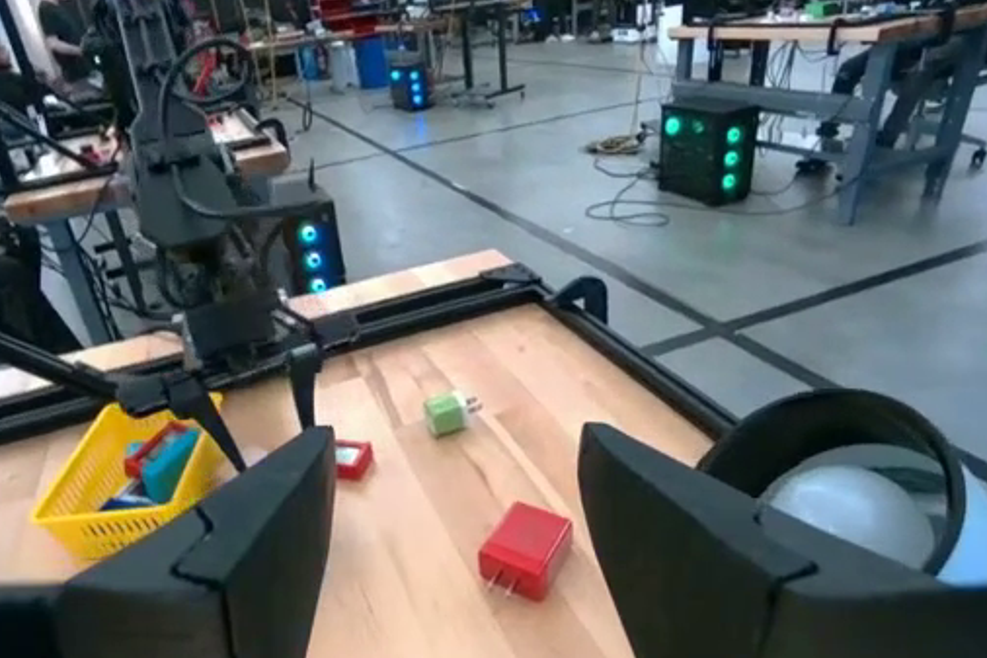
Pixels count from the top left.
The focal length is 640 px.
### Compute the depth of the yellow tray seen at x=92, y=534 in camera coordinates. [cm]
It's roughly 47.6 centimetres from the lens.

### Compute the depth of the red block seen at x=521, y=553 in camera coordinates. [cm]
It's roughly 42.0 centimetres from the lens.

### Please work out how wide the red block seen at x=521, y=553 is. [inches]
roughly 1.9 inches

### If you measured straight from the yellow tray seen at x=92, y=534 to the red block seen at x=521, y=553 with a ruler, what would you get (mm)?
Looks like 318 millimetres.

